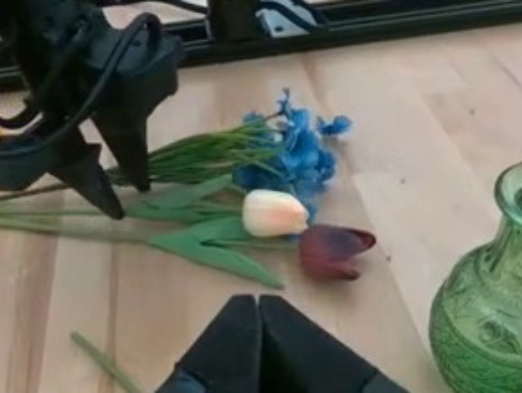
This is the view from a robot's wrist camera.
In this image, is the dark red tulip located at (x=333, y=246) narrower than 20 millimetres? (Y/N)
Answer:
N
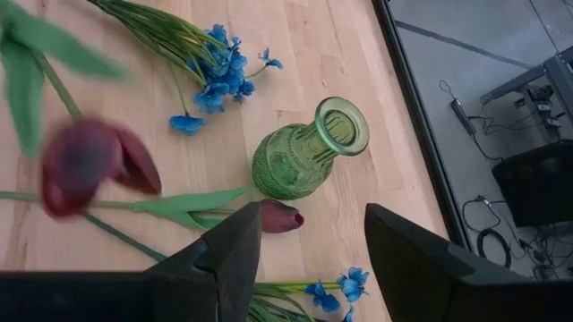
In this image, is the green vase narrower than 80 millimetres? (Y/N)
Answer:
Y
